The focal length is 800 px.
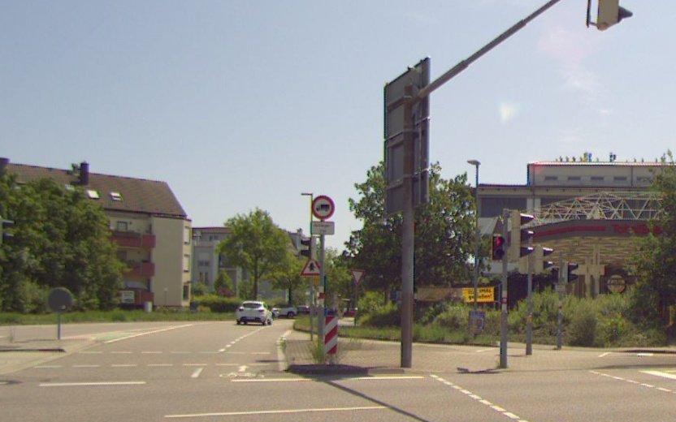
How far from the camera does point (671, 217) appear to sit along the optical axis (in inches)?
1361

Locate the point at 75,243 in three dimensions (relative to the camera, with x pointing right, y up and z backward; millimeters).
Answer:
(-19354, -2587, -66106)

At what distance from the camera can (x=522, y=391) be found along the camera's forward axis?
12.2 meters

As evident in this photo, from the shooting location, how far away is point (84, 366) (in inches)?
590

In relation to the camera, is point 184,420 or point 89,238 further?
point 89,238

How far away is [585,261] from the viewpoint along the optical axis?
53472 mm

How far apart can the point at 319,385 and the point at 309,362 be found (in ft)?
12.0

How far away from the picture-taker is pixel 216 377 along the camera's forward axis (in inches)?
532

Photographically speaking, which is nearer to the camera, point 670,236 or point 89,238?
point 670,236

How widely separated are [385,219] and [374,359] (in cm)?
2700

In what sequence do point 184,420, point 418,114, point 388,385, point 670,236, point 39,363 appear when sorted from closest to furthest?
point 184,420 → point 388,385 → point 39,363 → point 418,114 → point 670,236

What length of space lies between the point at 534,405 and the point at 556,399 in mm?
711

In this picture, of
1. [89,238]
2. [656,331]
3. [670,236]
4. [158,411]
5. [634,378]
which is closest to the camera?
[158,411]

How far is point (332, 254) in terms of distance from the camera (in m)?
45.2

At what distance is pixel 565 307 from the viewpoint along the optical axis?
110 feet

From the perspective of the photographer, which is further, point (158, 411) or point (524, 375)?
point (524, 375)

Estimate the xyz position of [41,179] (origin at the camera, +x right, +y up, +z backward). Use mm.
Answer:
(-23141, 2129, -70888)

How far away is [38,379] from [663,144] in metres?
29.0

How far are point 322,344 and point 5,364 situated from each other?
5.57 m

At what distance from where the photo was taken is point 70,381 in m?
12.8

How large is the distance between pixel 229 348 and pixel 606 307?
66.9ft

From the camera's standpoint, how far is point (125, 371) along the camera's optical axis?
14449 mm

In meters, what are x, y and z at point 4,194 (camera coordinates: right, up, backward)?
(-21.89, 0.84, -60.07)
